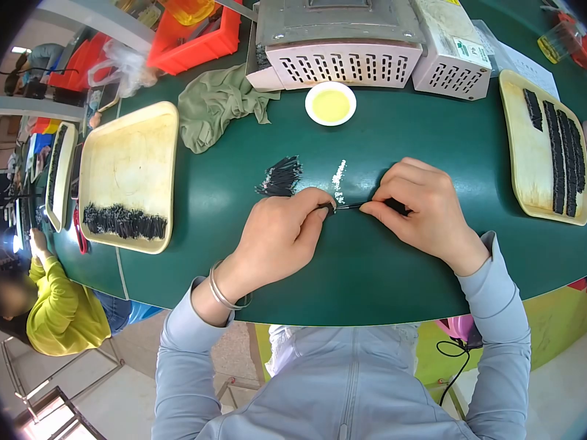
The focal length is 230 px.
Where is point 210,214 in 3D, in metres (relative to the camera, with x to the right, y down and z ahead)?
(-0.109, -0.007, 0.282)

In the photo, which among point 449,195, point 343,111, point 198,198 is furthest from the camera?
point 198,198

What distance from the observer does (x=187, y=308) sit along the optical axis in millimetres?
236

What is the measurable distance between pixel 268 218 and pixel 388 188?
114 mm

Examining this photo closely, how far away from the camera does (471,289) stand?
185 millimetres

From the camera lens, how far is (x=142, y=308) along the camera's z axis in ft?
2.588

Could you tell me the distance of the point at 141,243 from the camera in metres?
0.293

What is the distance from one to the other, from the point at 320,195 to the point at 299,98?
13.0 centimetres

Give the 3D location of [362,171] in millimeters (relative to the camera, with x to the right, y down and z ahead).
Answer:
(78, -55, 245)

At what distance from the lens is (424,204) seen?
0.543ft

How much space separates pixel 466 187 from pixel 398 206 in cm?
11.2

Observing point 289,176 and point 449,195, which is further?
point 289,176

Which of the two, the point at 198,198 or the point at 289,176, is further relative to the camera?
the point at 198,198

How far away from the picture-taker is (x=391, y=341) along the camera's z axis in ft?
1.122

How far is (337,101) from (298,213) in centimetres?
14.1

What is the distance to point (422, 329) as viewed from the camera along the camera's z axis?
35.20 inches

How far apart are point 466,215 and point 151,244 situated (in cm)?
43.7

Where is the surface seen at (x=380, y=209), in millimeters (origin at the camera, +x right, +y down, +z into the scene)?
(87, -11, 217)

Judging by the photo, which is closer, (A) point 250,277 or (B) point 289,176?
(A) point 250,277

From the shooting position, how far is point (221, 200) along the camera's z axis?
278 mm

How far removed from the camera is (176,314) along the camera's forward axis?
0.252 meters

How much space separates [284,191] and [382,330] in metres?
0.311

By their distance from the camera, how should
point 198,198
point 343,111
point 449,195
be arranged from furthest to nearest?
point 198,198
point 343,111
point 449,195
